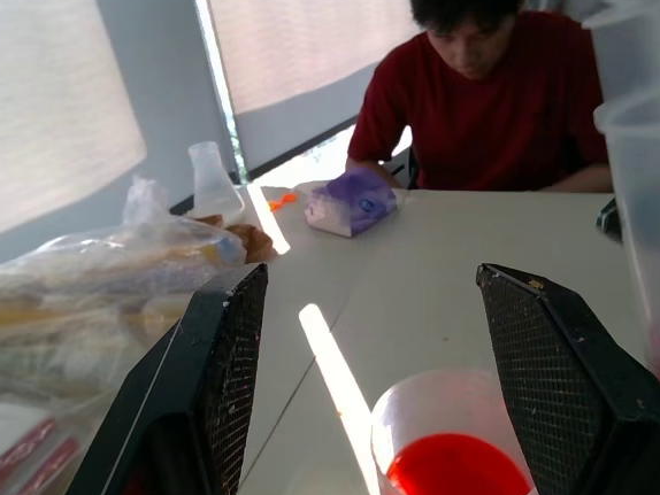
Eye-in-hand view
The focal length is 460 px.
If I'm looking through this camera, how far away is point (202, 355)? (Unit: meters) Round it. Around 0.07 meters.
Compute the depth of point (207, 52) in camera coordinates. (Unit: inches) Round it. Point (207, 52) sits about 43 inches away.
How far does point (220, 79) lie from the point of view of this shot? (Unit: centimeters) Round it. 113 centimeters.
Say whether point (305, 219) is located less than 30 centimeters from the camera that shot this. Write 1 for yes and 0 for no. 0
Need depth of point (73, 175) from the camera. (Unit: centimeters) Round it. Estimated at 86 centimeters.
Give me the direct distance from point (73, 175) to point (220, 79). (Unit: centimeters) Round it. 45 centimeters or so.
